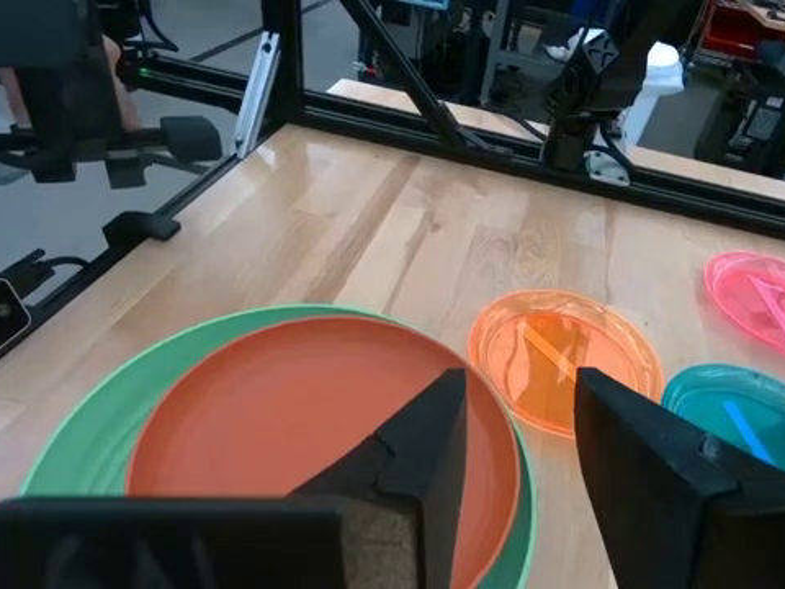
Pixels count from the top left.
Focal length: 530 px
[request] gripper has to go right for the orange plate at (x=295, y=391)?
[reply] no
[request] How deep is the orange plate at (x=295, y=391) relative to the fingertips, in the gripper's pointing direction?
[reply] Estimated 7.2 in.
